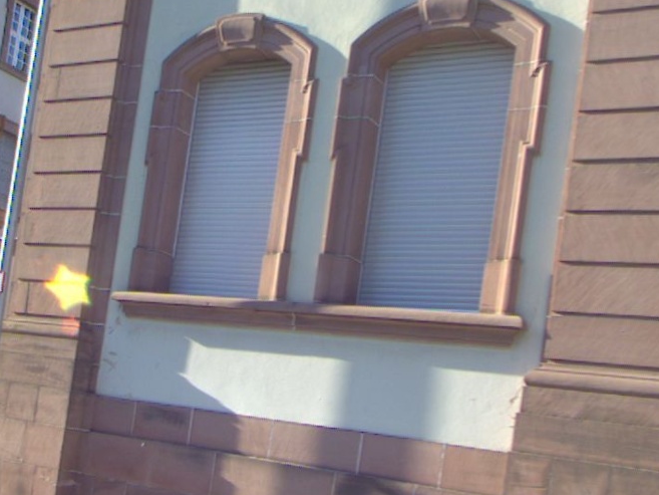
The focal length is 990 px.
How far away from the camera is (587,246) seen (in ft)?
24.7

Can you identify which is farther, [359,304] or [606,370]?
[359,304]

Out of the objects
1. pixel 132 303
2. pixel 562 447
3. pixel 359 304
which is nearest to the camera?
pixel 562 447

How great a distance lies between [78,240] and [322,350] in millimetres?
2891

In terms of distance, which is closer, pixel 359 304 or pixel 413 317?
pixel 413 317

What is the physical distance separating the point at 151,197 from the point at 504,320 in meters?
3.72

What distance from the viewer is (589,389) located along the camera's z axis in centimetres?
720

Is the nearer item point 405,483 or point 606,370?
point 606,370

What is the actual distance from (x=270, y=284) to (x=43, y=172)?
9.80 feet

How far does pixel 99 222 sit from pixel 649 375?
5294 millimetres

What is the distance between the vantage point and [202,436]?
876 cm

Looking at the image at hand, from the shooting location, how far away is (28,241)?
10040 millimetres

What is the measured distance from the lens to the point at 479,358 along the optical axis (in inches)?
308

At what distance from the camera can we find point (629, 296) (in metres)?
7.33

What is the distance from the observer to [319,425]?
27.3 feet

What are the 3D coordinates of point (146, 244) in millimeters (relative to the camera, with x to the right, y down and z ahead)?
(-1766, -31, 9512)

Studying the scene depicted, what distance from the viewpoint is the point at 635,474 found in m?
6.87

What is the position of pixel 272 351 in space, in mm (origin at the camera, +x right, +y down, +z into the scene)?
(-504, 874, 8643)

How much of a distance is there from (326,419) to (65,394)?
268 cm

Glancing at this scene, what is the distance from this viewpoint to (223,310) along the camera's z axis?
8.89 metres

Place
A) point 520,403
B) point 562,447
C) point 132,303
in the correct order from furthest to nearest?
point 132,303
point 520,403
point 562,447

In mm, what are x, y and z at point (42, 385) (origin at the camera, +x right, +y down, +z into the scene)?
(-2814, 1271, 9396)

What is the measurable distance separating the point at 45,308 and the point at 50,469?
5.26ft
